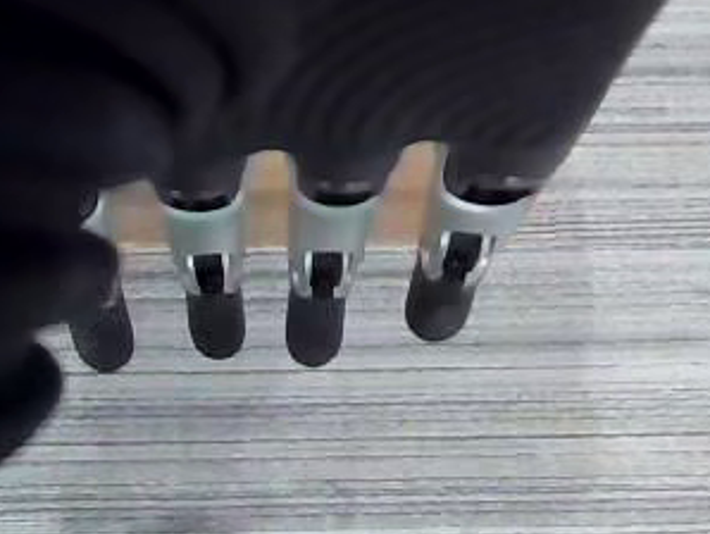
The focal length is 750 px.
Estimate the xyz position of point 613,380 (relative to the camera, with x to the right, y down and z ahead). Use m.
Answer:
(0.205, 0.094, 0.648)

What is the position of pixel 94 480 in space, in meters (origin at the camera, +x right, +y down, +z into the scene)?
(-0.196, 0.159, 0.529)

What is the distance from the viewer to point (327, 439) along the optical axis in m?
0.58

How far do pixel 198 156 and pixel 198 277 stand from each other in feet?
0.27

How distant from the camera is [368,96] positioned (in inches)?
3.06

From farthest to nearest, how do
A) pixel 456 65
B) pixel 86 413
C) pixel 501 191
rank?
pixel 86 413
pixel 501 191
pixel 456 65

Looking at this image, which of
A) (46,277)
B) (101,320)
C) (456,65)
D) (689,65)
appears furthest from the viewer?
(689,65)

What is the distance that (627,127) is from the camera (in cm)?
77.7

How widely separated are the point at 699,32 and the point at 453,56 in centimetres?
85.8

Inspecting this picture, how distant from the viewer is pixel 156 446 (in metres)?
0.55

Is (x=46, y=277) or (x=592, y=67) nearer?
(x=46, y=277)

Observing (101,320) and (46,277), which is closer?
(46,277)

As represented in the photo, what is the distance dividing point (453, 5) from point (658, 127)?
765 mm

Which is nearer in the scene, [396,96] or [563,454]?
[396,96]

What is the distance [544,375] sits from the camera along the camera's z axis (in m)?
0.64

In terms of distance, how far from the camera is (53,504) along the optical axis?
1.689 feet

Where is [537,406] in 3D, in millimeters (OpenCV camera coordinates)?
(143, 113, 625)

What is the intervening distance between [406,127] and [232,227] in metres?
0.07

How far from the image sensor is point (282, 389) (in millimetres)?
592

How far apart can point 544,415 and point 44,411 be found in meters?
0.60

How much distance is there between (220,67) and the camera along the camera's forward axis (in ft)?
0.21

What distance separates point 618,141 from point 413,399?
323 mm

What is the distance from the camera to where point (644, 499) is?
0.60m
